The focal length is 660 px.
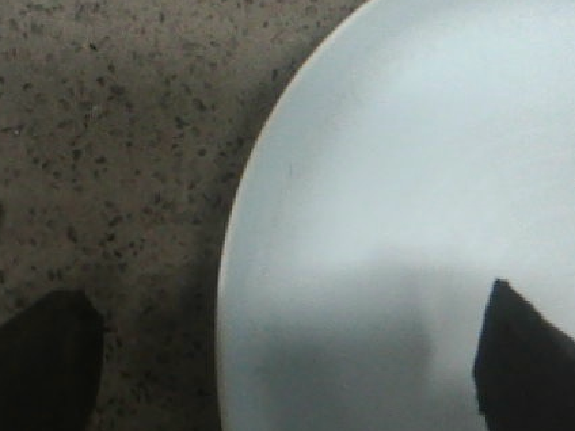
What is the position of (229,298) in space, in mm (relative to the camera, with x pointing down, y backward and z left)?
(16, -129, 11)

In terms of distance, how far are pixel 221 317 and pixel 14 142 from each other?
0.062 meters

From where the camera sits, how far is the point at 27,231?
0.471 ft

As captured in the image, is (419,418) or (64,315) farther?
(419,418)

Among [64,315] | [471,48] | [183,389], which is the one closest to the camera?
[64,315]

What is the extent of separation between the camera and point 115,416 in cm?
14.0

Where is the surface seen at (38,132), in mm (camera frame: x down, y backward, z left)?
(-19, -148, 55)

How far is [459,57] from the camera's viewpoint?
163 mm

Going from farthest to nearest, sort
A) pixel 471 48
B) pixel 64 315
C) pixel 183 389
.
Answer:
pixel 471 48 → pixel 183 389 → pixel 64 315

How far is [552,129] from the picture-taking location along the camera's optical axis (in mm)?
172

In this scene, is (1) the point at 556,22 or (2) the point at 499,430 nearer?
(2) the point at 499,430

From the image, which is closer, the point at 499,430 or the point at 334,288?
the point at 499,430

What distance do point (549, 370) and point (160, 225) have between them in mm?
89

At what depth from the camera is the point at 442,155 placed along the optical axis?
16.3cm

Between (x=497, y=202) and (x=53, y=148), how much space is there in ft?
0.349

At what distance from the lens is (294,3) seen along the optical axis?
167 millimetres

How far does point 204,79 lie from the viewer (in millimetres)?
158

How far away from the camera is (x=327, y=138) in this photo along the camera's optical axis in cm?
14.7

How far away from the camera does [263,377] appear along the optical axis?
0.136m

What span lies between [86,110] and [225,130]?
0.105ft

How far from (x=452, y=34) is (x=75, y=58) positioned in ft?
0.294

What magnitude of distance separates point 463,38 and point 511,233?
0.163 feet

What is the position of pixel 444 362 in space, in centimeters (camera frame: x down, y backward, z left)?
(3.4, -15.5, -3.6)
